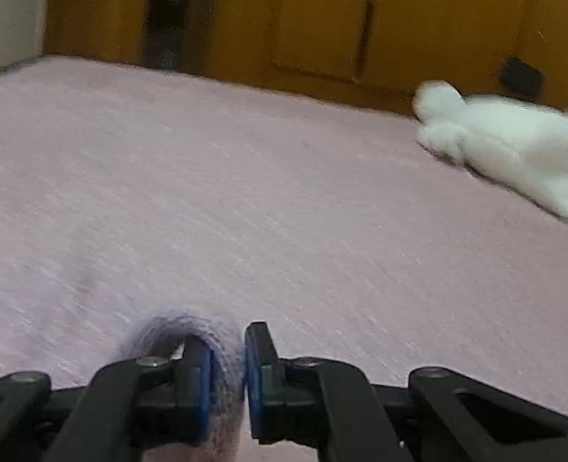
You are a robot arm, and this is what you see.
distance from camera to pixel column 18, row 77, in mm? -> 1183 mm.
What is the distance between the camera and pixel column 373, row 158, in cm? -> Around 109.6 cm.
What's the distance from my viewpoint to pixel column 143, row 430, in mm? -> I'd say 94 mm.
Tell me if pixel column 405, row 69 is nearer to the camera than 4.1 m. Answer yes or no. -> yes
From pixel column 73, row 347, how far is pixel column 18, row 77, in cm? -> That's roughly 99.4 cm.
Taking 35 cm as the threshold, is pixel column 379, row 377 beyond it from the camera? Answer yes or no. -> yes
